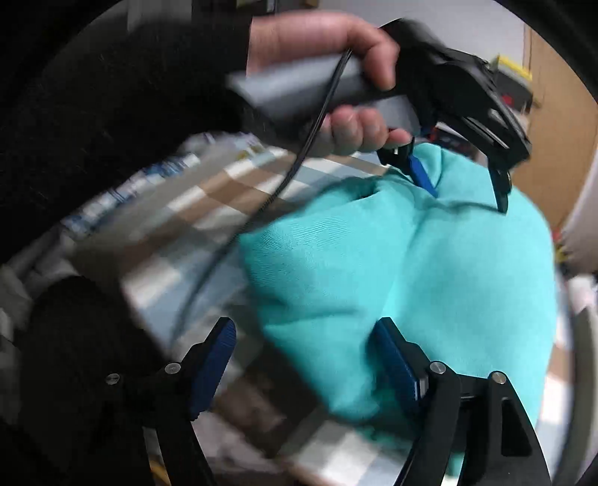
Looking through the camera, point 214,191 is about 30.9cm away.
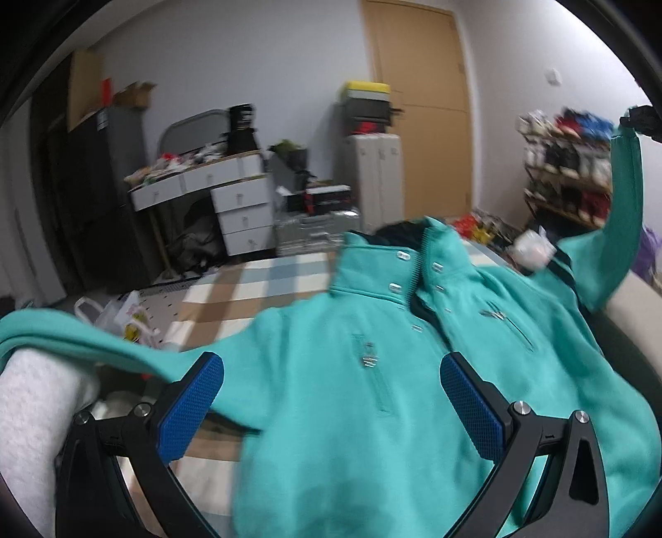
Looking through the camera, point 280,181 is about 161.9cm away.
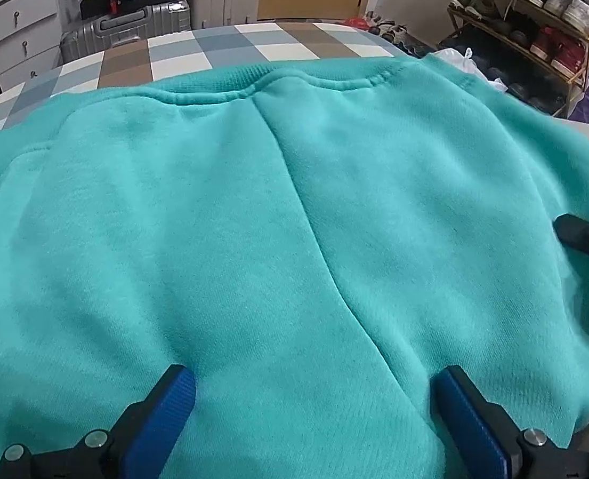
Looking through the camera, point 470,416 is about 7.2cm away.
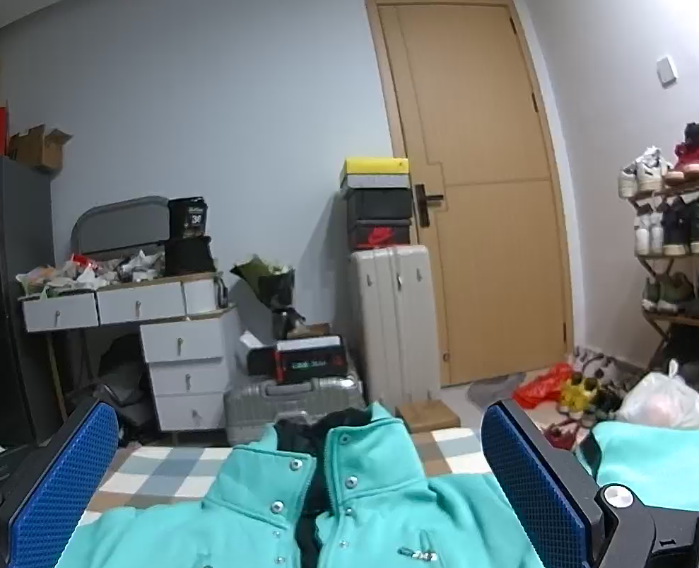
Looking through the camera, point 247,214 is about 195.9cm away.
